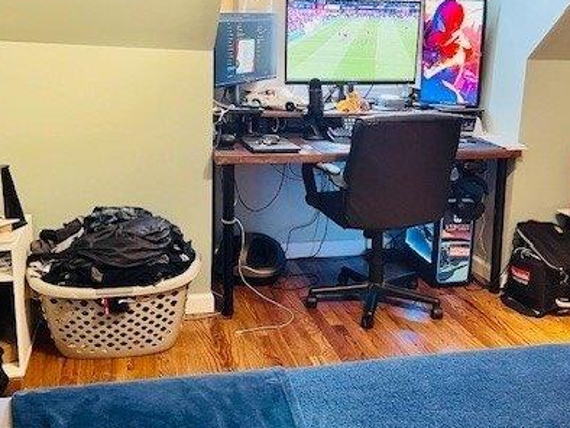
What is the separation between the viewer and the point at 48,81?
287 centimetres

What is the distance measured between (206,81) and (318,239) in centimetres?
140

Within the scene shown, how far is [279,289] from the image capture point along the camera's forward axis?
3577 mm

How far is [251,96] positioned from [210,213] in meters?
0.64

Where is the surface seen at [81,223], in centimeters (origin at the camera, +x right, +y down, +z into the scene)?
(-83, 4, 293)

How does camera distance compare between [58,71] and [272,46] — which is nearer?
[58,71]

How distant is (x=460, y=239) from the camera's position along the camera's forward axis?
139 inches

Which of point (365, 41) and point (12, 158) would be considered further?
point (365, 41)

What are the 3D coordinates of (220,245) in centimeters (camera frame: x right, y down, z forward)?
(-31, 15, 340)

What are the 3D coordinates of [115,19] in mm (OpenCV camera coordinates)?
(-667, -767, 2774)

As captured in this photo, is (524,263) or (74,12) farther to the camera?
(524,263)

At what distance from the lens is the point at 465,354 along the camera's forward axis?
5.66 feet

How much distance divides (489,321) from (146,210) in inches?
64.9

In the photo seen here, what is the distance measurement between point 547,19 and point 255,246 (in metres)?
1.82

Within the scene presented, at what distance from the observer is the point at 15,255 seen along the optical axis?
2.59 m

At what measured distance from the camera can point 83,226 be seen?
288 cm

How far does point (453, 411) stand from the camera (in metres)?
1.48

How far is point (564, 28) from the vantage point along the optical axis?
3154 millimetres

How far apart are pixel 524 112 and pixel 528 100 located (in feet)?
0.20

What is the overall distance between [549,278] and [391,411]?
205 centimetres

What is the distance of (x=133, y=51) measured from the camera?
2910 millimetres
